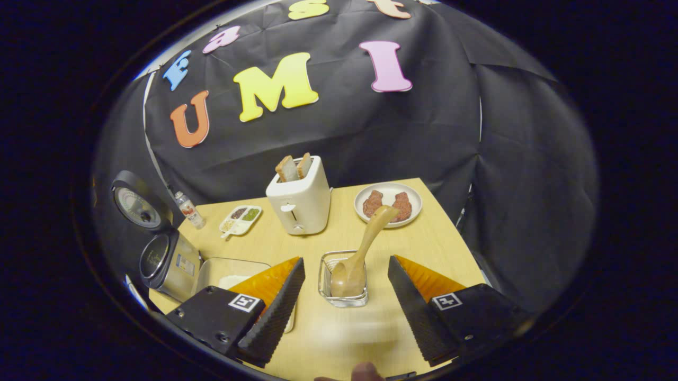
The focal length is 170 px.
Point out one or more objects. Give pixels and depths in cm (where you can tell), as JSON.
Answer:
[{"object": "chopstick holder", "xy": [324, 275]}, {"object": "wooden spoon", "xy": [359, 253], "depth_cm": 25.3}]

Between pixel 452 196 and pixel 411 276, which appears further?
pixel 452 196

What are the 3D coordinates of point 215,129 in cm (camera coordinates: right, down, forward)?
(-59.9, -35.1, 59.0)

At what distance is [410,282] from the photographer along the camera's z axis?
0.309 feet

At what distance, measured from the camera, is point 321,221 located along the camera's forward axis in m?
0.46

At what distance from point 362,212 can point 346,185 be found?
11.85 inches

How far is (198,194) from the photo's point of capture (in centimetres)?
74.0

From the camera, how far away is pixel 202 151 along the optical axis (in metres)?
0.63

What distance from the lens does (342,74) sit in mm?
517

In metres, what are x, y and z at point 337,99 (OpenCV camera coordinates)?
(-0.014, -0.422, 0.572)

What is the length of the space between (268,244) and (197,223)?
0.41 metres

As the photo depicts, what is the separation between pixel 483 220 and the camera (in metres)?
0.66

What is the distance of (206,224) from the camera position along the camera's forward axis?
0.57 meters

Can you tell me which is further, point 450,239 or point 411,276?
point 450,239

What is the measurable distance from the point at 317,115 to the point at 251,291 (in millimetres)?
680

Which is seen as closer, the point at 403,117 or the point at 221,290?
the point at 221,290

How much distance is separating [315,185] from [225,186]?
0.62 meters

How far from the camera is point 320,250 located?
0.41 metres
